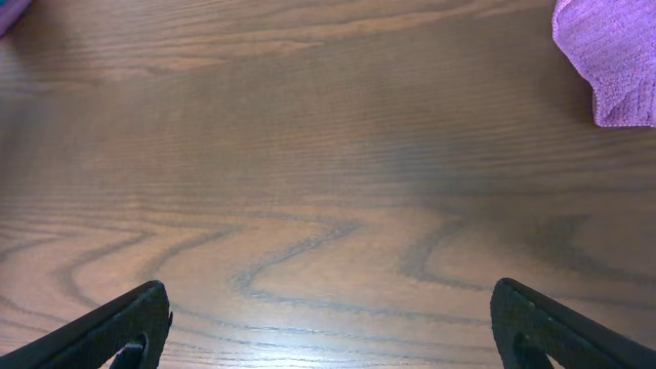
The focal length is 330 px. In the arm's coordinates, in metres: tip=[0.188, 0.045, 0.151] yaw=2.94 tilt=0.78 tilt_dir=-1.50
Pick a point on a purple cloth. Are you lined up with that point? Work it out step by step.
Purple cloth: at (605, 29)
Spot straight below the gripper: (382, 298)
Offset right in the picture ≈ 0.175 m
Offset up in the picture ≈ 0.190 m
Picture right, in the arm's axes = (cos(yaw), sin(yaw)) = (cos(2.94), sin(2.94)) = (-0.980, 0.200)
Picture up, in the arm's axes = (-sin(yaw), cos(yaw)) = (-0.200, -0.980)
Move = offset right * picture right + offset up * picture up = 0.175 * (-0.980, 0.200) + 0.190 * (-0.200, -0.980) = (-0.209, -0.151) m
Target = tip + move = (0.188, 0.045) + (-0.209, -0.151) = (-0.021, -0.106) m
Length of the move = sqrt((-0.209)^2 + (-0.151)^2) = 0.258 m
Lined up (within 0.02 m)? 0.258 >= 0.02, so no
